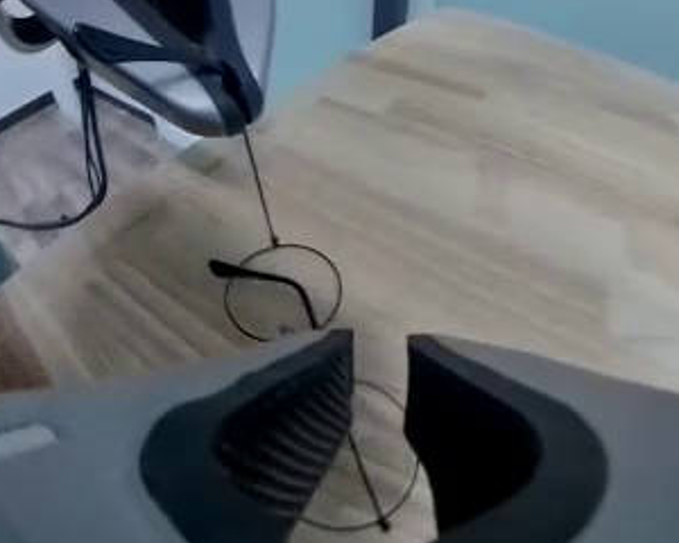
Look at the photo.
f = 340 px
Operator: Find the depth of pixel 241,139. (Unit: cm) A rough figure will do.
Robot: 24 cm
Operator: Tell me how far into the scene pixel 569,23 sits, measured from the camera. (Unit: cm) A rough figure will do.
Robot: 58 cm
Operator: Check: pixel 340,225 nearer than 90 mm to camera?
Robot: Nope
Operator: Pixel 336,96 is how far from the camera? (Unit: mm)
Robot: 273 mm
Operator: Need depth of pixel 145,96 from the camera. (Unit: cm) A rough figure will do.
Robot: 9 cm
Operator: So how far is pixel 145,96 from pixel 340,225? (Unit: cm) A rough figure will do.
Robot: 12 cm
